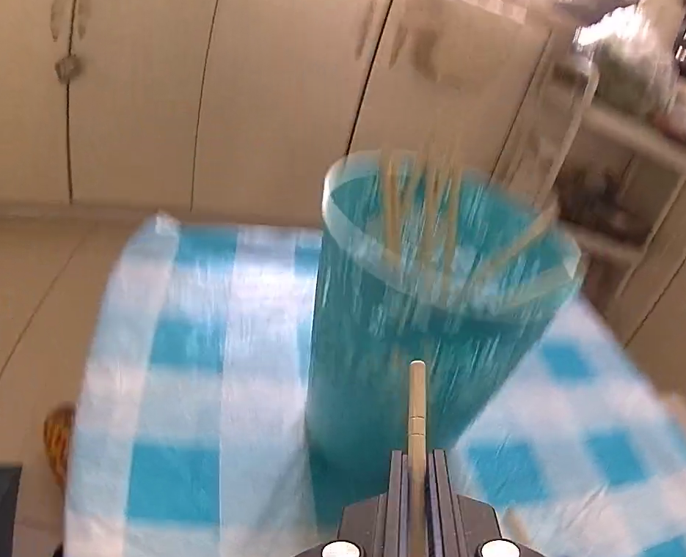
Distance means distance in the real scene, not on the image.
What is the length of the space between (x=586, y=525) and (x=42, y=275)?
1.171 m

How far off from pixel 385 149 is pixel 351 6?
35.5 centimetres

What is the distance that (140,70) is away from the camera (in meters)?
0.901

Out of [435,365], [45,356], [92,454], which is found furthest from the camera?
[45,356]

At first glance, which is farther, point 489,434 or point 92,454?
point 489,434

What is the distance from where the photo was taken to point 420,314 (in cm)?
16.4

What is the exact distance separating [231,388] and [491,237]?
194 mm

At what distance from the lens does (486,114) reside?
0.985m

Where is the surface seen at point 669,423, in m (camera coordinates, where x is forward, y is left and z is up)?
(0.331, -0.310, -0.130)

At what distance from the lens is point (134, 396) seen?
0.880 ft

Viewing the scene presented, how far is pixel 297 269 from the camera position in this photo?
411 mm

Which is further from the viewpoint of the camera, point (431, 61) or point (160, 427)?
point (431, 61)

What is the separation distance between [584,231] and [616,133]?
9.50 inches

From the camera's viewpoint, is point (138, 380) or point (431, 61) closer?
point (138, 380)

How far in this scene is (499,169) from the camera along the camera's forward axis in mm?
1065

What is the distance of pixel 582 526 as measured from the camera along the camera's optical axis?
0.790 feet

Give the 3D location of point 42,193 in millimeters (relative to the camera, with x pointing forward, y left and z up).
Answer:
(1057, 852, 271)

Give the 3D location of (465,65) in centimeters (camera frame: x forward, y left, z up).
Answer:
(81.3, -22.7, 43.7)

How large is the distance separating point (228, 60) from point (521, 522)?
1006 mm

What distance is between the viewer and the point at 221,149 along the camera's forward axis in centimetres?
104.0

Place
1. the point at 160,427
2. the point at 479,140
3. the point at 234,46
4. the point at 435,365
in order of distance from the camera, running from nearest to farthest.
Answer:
the point at 435,365 → the point at 160,427 → the point at 234,46 → the point at 479,140

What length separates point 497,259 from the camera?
0.842ft

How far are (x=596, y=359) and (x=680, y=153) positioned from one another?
69.5cm
